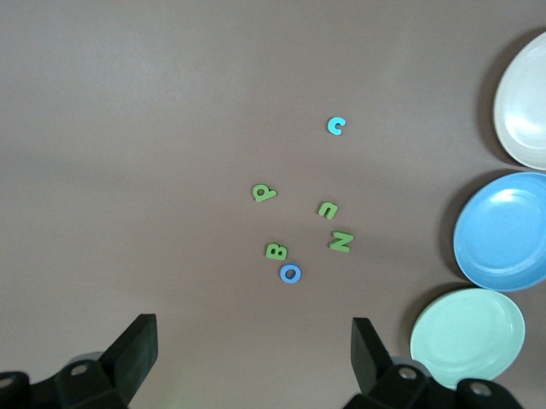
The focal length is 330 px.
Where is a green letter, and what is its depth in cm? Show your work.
Position in the image: (275, 251)
Edge pixels: (266, 249), (287, 254)
Size in the image = √((287 - 266)² + (254 - 249)²) = 22 px
Actual size ≈ 3.4 cm
Depth = focal length · actual size / size in the image = 330 · 3.4 / 22 = 51.0 cm
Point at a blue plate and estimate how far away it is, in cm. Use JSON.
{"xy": [499, 236], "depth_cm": 53.4}
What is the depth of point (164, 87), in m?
0.463
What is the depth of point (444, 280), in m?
0.560
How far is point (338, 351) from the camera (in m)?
0.590
